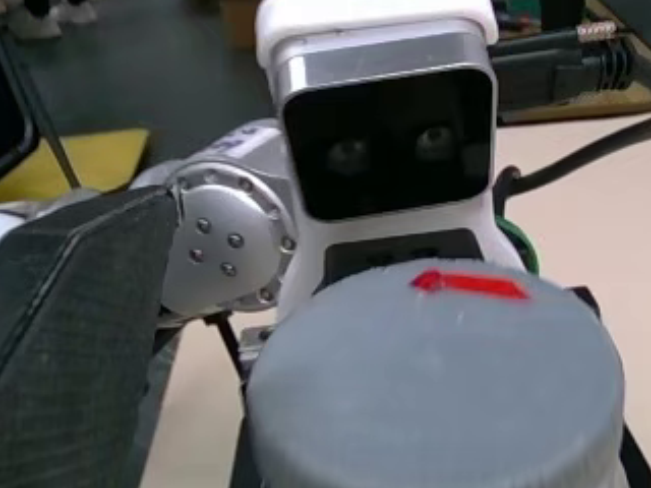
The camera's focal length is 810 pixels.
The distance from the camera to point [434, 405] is 85 mm.
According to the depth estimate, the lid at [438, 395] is 86 mm from the camera.
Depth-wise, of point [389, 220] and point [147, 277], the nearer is point [147, 277].
